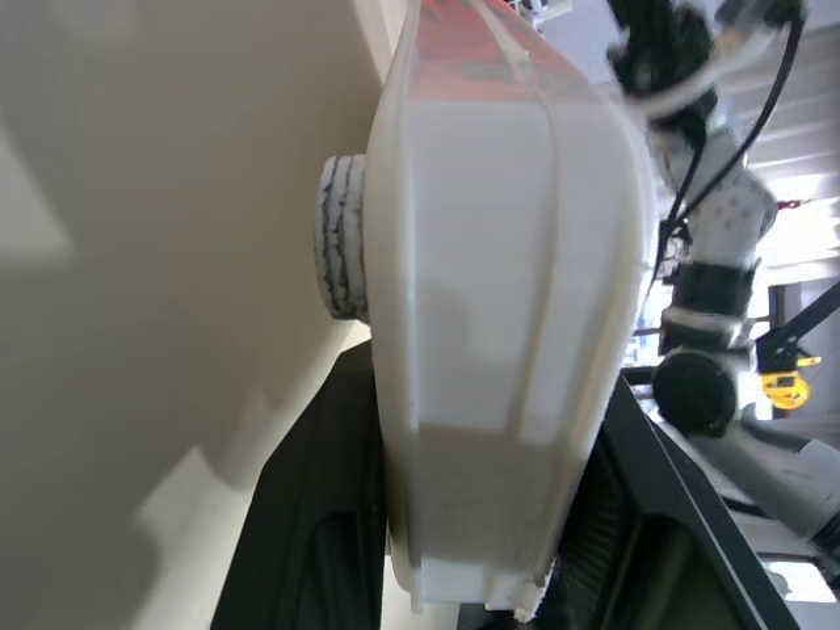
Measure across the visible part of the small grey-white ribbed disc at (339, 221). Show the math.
True size ≈ 2.0 cm
Edge pixels: (339, 157), (341, 319)
Apparent size = √((341 − 339)² + (319 − 157)²) = 162 px
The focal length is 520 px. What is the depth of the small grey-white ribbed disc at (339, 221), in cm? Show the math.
Depth = focal length × true size / apparent size = 520 × 2.0 / 162 = 6.4 cm
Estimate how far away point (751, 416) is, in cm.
37.3
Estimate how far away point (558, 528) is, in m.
0.066
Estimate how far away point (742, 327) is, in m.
0.354
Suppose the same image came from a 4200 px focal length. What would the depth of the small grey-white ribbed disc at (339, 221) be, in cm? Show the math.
Depth = focal length × true size / apparent size = 4200 × 2.0 / 162 = 51.9 cm
